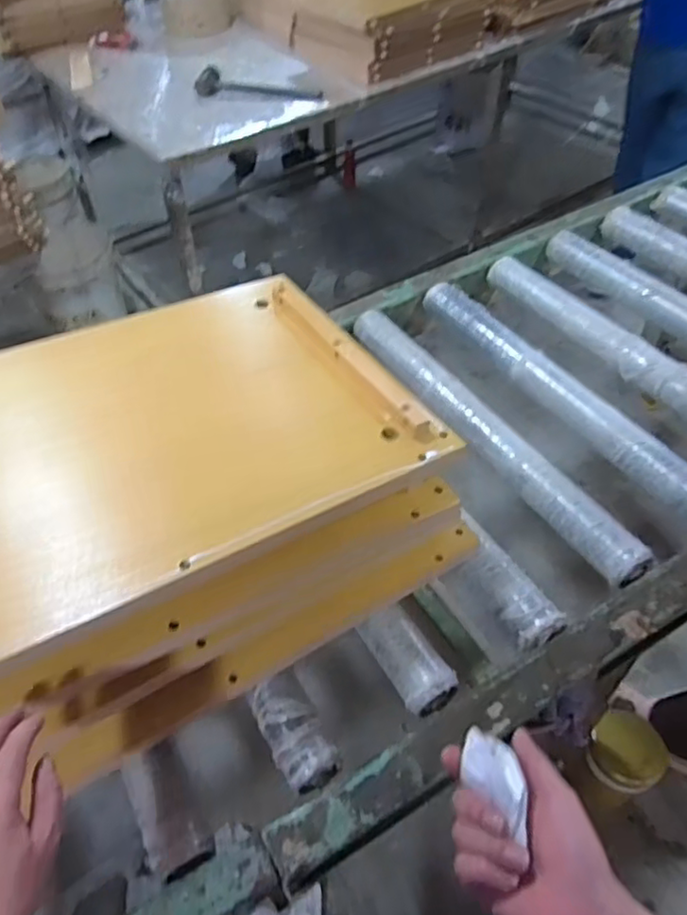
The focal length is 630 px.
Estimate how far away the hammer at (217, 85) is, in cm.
159.4
